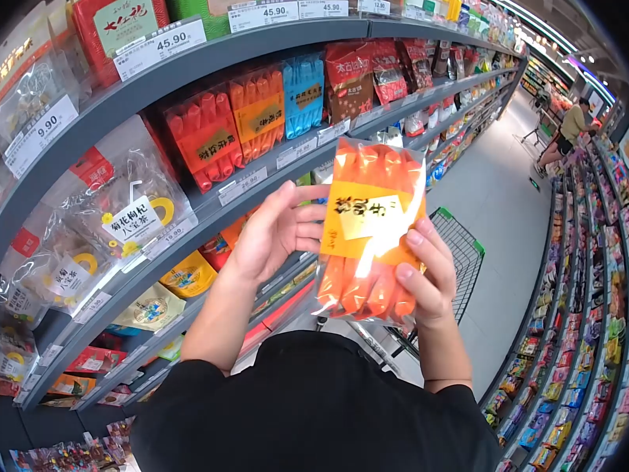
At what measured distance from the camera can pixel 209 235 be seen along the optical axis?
0.406m

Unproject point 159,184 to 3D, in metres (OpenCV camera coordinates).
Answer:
(-0.228, -0.081, 0.299)

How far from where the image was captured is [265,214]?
250 millimetres

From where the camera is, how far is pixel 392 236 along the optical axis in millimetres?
224

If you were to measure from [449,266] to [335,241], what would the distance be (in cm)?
11.4

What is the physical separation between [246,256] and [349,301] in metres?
0.128

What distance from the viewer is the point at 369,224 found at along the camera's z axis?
22.6 cm

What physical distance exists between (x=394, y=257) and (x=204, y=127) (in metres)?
0.323

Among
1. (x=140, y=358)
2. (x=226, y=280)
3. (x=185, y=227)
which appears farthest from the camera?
(x=140, y=358)

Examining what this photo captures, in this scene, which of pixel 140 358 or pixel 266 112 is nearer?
pixel 266 112

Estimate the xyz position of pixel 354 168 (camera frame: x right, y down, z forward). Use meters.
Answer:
(0.043, -0.071, 0.244)

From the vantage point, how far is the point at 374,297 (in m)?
0.213

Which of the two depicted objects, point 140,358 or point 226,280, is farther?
point 140,358

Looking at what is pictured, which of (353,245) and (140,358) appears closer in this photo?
(353,245)

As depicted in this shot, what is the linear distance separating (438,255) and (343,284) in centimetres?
9.5

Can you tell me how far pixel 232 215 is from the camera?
16.83 inches

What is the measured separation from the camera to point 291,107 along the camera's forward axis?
41.9cm

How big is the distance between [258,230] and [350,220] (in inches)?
3.89

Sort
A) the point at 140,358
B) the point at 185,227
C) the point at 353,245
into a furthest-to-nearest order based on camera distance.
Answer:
1. the point at 140,358
2. the point at 185,227
3. the point at 353,245

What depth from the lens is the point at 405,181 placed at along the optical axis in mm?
243

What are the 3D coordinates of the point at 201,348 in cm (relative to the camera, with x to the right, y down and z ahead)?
(-18.1, 17.9, 32.4)

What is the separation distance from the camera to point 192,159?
0.342 m

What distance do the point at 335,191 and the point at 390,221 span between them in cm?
6.2
